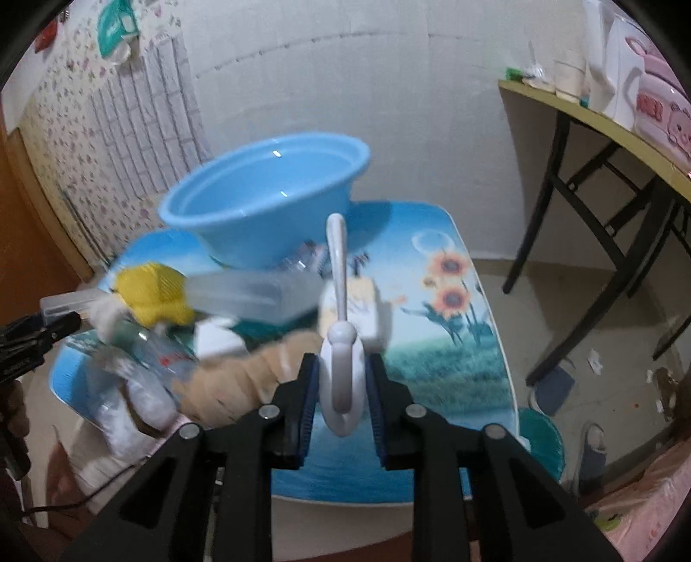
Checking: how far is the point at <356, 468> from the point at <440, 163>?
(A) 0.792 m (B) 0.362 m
A
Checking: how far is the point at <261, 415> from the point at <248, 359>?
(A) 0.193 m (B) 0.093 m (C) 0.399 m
B
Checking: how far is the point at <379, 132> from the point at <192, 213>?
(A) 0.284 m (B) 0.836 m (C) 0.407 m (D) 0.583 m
D
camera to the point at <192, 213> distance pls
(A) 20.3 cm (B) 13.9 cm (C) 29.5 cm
C
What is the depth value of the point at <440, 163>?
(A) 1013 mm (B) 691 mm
B
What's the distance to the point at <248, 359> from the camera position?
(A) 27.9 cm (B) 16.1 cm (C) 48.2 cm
B
